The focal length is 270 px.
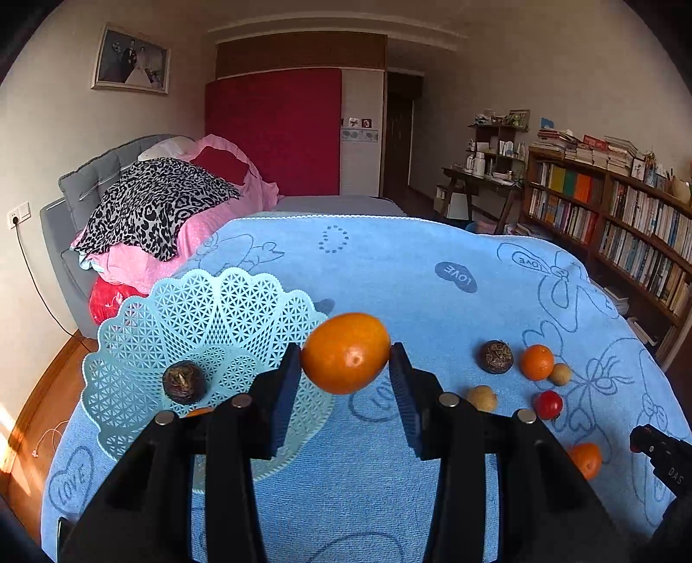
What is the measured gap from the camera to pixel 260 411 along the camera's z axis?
0.071 meters

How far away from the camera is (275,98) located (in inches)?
106.58

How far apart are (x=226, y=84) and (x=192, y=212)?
2.980m

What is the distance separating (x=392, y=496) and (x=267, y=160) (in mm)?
3523

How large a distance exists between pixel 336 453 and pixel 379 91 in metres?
3.930

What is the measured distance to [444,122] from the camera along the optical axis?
3.411 m

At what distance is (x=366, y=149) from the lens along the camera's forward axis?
333.9cm

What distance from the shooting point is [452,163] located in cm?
336.7

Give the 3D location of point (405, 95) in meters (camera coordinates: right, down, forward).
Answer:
(1.240, -3.737, 4.229)

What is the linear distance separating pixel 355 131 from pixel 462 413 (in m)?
3.794

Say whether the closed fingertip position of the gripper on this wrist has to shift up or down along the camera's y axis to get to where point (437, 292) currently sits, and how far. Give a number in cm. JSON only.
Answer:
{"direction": "up", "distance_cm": 2.4}

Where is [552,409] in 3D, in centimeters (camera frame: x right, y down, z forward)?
(18.7, 11.3, 16.3)

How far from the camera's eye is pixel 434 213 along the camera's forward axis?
3637 millimetres

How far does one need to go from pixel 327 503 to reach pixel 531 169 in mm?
2358

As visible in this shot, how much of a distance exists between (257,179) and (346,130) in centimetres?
186.4

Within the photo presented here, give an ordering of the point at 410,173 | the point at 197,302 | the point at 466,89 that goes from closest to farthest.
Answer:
the point at 197,302
the point at 466,89
the point at 410,173

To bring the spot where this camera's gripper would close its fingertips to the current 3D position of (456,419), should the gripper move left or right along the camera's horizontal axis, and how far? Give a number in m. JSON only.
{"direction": "right", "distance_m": 0.032}

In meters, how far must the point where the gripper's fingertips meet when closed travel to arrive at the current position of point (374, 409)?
0.101

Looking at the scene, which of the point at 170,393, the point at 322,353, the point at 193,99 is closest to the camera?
the point at 322,353

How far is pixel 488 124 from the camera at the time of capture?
2.138m

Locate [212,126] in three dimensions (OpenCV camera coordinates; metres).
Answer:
(-1.731, -2.078, 2.759)

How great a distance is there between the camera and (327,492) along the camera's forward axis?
0.457ft

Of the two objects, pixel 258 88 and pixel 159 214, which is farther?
pixel 258 88

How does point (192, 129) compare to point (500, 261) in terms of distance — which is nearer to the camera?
point (500, 261)

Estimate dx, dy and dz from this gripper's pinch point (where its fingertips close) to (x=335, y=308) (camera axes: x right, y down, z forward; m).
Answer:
(-0.009, -0.007, 0.175)

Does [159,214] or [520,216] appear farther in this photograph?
[520,216]

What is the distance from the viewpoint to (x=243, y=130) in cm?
284.3
